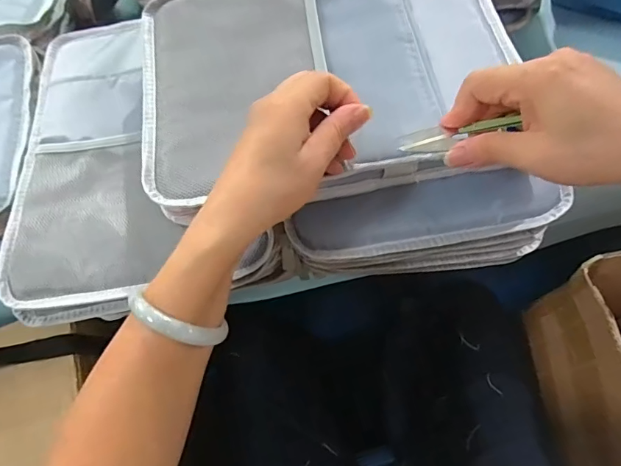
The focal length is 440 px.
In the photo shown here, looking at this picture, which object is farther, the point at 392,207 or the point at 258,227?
the point at 392,207

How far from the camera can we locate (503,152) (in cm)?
26.2

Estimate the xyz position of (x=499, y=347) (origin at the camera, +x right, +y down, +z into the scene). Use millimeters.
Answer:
(254, 153, 575)

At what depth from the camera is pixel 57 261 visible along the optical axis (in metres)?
0.364

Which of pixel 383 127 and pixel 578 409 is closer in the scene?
pixel 383 127

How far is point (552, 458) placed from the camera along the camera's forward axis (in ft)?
1.706

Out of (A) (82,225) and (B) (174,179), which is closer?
(B) (174,179)

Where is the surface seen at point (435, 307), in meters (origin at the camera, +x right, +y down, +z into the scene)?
(0.186, 0.109, 0.640)

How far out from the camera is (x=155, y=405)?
0.271 m

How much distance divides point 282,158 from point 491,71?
0.136 metres

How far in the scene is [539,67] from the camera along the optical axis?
234 mm

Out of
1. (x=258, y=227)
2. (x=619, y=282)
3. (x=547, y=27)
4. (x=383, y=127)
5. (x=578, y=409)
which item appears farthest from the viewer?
(x=619, y=282)

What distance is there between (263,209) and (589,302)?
39.9cm

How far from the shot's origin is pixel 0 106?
1.540 ft

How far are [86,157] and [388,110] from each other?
0.921ft

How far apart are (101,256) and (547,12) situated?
2.094 ft

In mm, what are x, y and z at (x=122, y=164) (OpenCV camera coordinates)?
(-174, -64, 409)

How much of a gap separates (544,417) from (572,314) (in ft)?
0.483

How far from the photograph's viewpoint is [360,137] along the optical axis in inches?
14.97

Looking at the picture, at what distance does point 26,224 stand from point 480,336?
1.738 feet

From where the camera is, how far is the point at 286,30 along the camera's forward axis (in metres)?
0.380

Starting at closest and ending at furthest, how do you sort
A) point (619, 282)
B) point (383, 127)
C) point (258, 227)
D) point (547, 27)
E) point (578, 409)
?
1. point (258, 227)
2. point (383, 127)
3. point (578, 409)
4. point (547, 27)
5. point (619, 282)

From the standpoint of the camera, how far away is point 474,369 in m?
0.556
